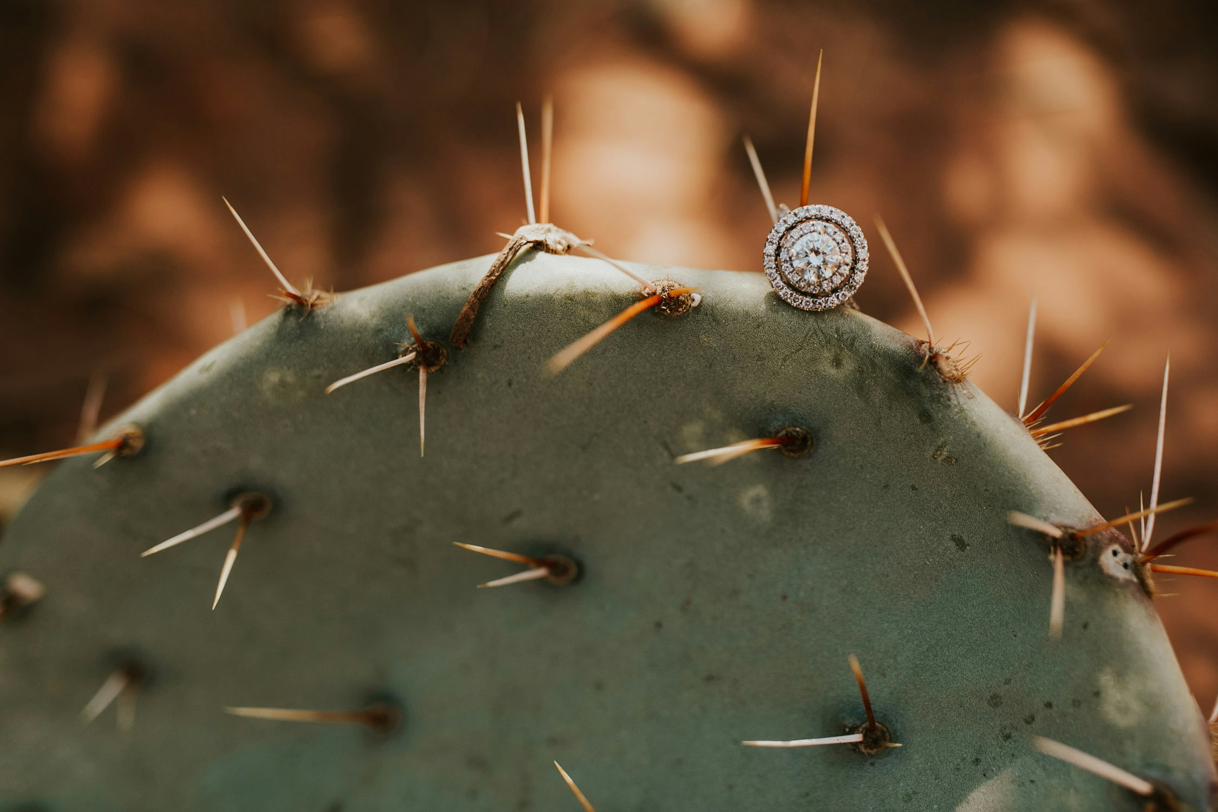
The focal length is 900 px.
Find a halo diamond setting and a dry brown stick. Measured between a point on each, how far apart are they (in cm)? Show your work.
Halo diamond setting: at (816, 257), depth ≈ 9.7 cm
Dry brown stick: at (485, 290), depth ≈ 10.4 cm
Difference in the image plane ≈ 3.7 cm
Depth difference = 10.4 - 9.7 = 0.7 cm
Distance = sqrt(difference in the image plane^2 + depth difference^2) = sqrt(3.7^2 + 0.7^2) = 3.8 cm
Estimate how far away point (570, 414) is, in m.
0.109
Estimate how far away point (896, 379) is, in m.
0.099
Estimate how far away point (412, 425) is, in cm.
11.4
